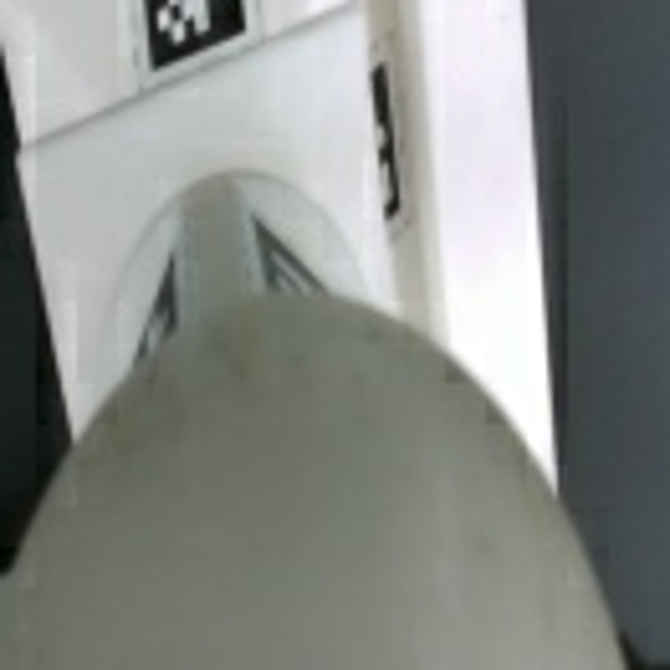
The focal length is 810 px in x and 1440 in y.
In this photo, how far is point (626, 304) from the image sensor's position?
8.50 inches

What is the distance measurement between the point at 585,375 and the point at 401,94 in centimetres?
7.2

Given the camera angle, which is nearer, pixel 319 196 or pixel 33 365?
pixel 319 196

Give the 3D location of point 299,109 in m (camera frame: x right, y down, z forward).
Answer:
(-0.006, -0.020, 0.128)

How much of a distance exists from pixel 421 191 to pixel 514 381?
0.031 metres

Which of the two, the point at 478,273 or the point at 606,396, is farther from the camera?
the point at 606,396

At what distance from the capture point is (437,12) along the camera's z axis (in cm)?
16.2

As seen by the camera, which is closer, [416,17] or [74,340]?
[74,340]

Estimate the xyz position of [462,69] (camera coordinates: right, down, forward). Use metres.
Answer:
(0.026, -0.030, 0.165)

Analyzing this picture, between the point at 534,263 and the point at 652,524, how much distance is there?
79mm

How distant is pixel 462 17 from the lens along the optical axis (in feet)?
0.535

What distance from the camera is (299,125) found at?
129 millimetres

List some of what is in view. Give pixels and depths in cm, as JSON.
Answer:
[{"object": "white rail", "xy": [447, 38], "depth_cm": 16.3}]

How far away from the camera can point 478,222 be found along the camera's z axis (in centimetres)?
17.2

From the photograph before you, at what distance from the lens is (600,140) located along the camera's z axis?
20.5 cm

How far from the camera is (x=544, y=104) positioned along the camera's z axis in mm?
201

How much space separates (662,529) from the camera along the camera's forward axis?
23.1cm
